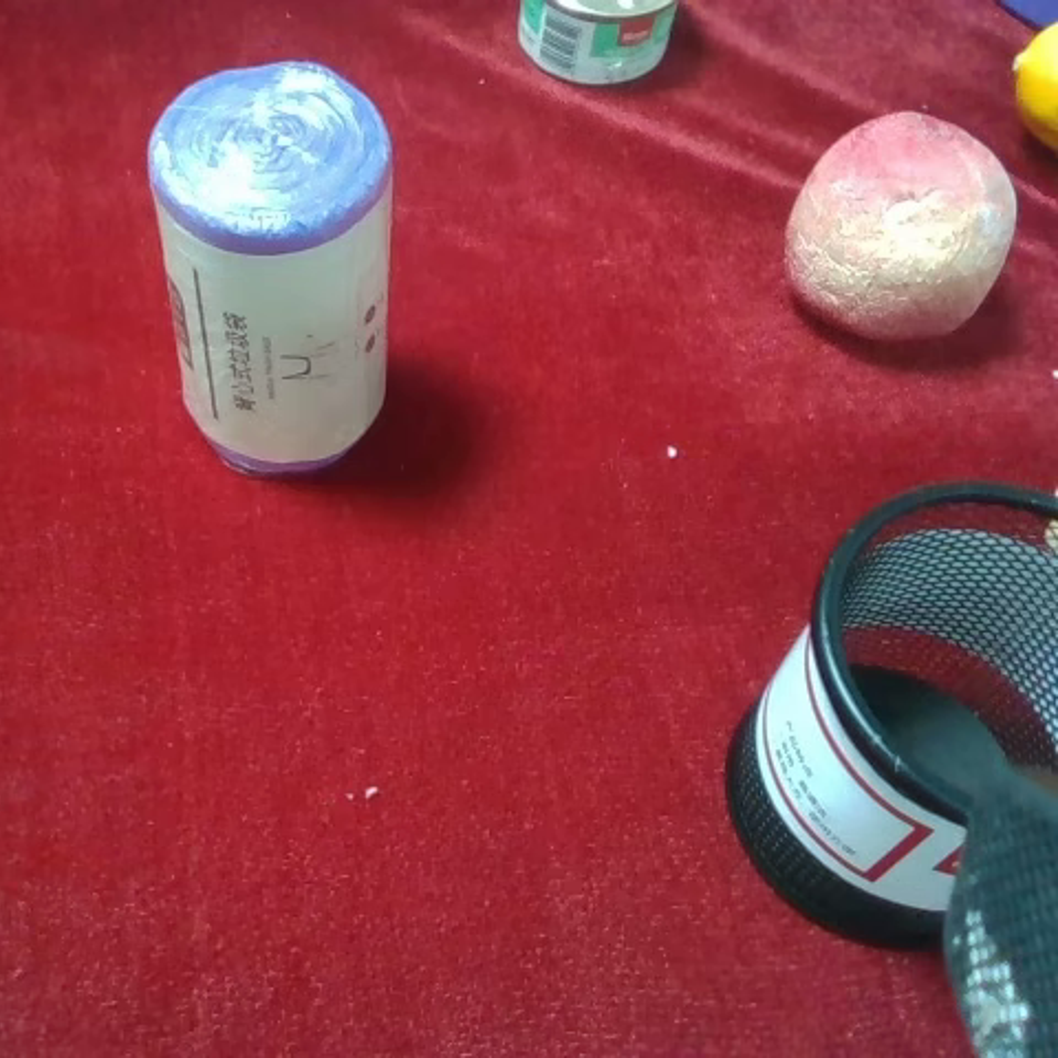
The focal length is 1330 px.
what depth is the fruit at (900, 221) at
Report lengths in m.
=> 0.429 metres
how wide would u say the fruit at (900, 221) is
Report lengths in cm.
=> 6.8 centimetres
